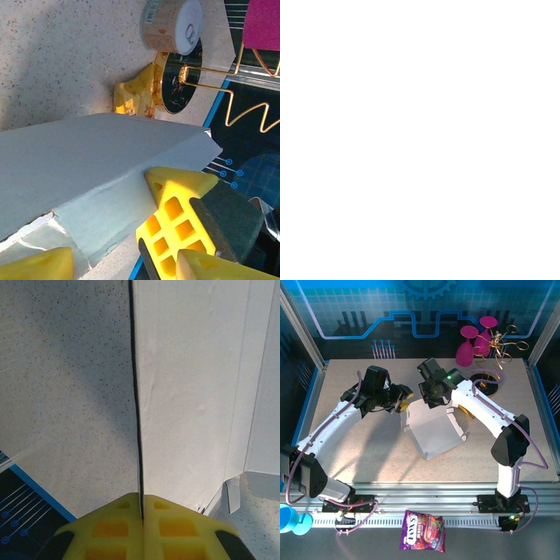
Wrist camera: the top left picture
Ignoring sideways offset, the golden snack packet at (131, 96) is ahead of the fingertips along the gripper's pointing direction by 12.7 in.
